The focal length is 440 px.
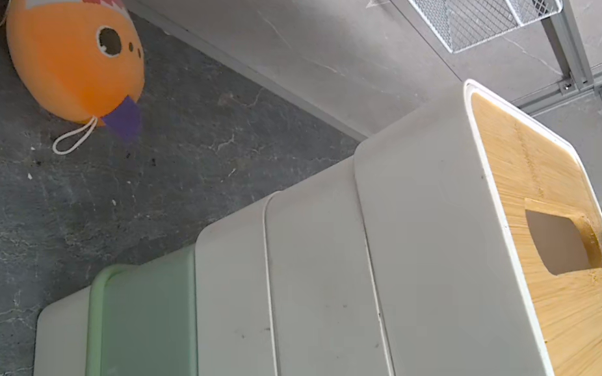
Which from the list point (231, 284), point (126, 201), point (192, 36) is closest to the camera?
point (231, 284)

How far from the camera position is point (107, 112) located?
40.1 centimetres

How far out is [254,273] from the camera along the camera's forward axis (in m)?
0.228

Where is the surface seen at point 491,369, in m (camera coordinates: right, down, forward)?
(0.067, 0.059, 0.145)

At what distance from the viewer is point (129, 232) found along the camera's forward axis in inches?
17.84

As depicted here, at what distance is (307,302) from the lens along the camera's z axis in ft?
0.660

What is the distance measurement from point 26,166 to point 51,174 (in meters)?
0.019

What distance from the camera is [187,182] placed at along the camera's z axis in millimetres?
525

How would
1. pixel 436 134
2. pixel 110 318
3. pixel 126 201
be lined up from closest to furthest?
1. pixel 436 134
2. pixel 110 318
3. pixel 126 201

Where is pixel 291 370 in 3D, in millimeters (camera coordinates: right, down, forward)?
(-3, 77, 200)

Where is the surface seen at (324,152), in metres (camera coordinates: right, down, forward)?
(0.047, -0.059, 0.766)

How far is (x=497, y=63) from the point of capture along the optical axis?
0.744 metres

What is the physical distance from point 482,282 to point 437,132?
0.195 feet

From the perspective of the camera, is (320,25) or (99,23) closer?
(99,23)

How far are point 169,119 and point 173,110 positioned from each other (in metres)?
0.015

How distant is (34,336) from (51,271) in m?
0.049

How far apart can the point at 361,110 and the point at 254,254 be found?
66.3 centimetres

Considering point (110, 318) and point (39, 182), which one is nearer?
point (110, 318)

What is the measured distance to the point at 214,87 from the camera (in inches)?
23.80

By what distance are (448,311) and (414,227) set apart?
0.108 ft

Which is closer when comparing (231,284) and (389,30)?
(231,284)

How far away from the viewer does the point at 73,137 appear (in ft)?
1.446

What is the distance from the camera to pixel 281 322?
21.0 cm
